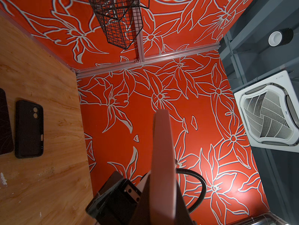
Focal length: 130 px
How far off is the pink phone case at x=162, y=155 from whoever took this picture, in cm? around 6.8cm
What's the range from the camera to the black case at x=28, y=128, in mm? around 356mm
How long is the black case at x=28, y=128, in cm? around 15.3cm
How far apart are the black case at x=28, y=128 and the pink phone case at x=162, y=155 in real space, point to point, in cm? around 47.0cm
